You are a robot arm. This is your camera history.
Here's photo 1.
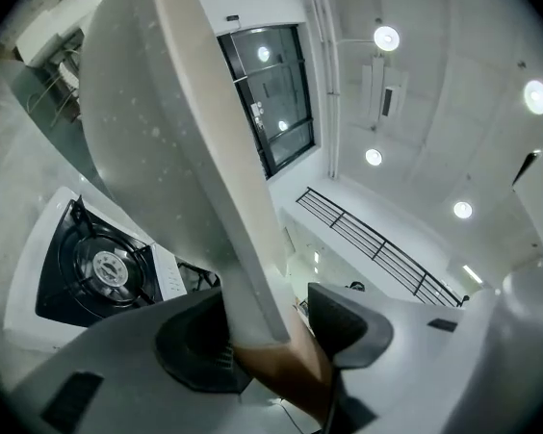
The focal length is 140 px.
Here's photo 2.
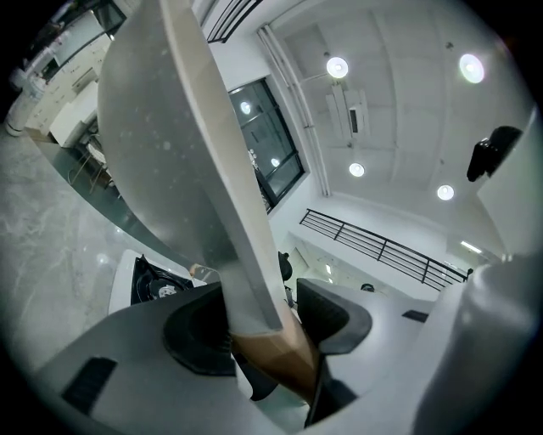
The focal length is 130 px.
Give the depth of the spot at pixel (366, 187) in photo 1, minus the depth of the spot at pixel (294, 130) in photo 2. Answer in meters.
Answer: 1.02
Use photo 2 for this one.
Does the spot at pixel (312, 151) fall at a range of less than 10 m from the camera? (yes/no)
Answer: yes
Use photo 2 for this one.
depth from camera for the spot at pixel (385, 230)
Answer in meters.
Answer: 3.33
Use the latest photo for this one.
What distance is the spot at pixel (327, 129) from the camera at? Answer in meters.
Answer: 3.41
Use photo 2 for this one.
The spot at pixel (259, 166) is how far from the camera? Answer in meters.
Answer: 3.47
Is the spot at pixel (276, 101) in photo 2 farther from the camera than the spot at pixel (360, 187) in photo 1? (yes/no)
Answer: no
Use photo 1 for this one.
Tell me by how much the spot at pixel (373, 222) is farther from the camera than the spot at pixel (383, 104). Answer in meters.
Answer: 1.68
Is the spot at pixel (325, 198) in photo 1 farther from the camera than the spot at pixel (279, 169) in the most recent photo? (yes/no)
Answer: yes
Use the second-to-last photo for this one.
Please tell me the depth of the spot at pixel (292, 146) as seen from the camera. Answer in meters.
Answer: 3.93
